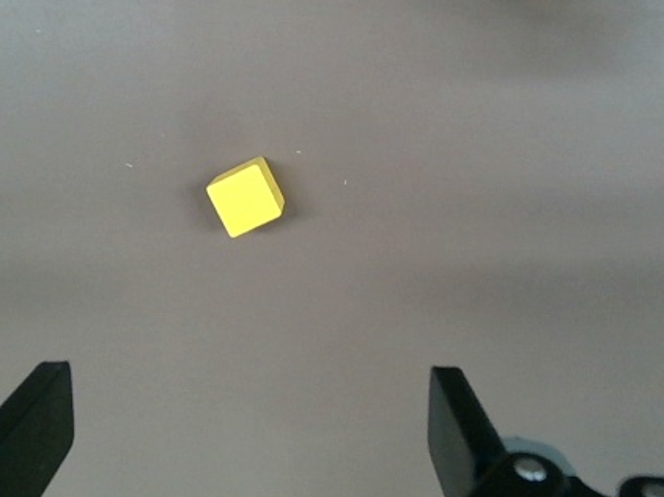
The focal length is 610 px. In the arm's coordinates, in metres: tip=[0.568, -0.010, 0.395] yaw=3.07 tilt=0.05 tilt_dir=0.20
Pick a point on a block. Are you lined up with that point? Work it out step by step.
Block: pixel (244, 198)
Going straight down, the gripper lands at: (299, 170)
Offset right in the picture ~ -0.044 m
Offset up in the picture ~ -0.017 m
Picture right, in the arm's axes = (cos(yaw), sin(yaw)) = (cos(3.07), sin(3.07)) = (-0.997, 0.072)
Picture up, in the arm's axes = (-sin(yaw), cos(yaw)) = (-0.072, -0.997)
Move = offset right * picture right + offset up * picture up = -0.044 * (-0.997, 0.072) + (-0.017) * (-0.072, -0.997) = (0.045, 0.014) m
Target = tip + move = (0.568, -0.010) + (0.045, 0.014) = (0.613, 0.004) m
Length of the move = sqrt(0.045**2 + 0.014**2) = 0.047 m
Lined up (within 0.02 m)? 0.047 >= 0.02, so no
